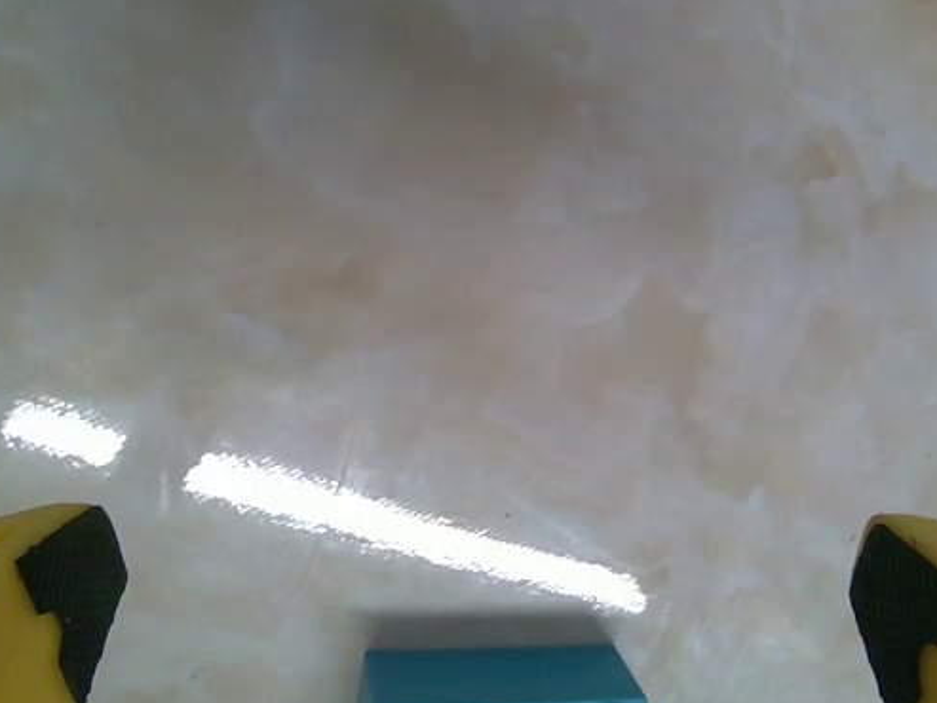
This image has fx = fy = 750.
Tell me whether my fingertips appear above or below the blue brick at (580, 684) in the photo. Above
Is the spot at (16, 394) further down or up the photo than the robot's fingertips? Up
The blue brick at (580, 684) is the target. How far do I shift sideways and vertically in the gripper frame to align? 0.023 meters right, 0.089 meters down
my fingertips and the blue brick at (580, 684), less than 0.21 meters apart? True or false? True
